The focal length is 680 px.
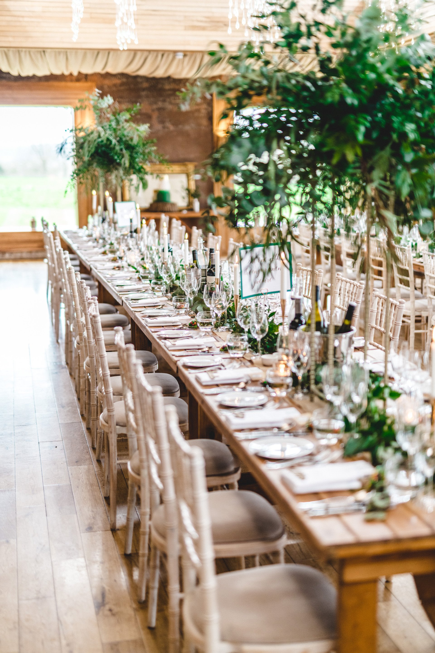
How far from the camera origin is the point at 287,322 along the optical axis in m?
3.11

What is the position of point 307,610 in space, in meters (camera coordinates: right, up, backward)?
(0.23, -0.73, -1.76)

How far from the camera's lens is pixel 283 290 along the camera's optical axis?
3.01 meters

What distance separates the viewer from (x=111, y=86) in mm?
12234

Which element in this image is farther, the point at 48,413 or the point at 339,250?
the point at 339,250

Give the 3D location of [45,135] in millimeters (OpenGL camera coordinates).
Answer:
(-3259, 3625, -12984)

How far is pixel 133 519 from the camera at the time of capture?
9.97 ft

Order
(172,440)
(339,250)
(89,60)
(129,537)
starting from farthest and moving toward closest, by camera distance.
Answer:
(89,60) → (339,250) → (129,537) → (172,440)

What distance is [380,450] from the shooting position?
190 centimetres

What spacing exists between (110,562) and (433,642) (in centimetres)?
135

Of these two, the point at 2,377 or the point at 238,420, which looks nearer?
the point at 238,420

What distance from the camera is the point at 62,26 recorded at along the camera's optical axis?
34.1 ft

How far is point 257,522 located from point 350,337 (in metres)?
0.83

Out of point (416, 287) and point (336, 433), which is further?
point (416, 287)

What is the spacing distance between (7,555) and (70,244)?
18.2ft

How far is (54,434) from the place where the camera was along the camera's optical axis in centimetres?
443

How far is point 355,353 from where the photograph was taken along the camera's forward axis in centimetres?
308

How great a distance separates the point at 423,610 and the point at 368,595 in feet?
3.39

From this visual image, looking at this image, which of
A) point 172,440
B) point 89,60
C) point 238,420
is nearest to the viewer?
point 172,440

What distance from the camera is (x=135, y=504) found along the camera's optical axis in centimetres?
310

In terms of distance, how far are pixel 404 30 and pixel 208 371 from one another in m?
1.45

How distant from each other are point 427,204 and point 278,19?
2.41ft

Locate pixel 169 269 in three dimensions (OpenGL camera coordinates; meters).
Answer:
(-0.34, 0.41, -4.88)
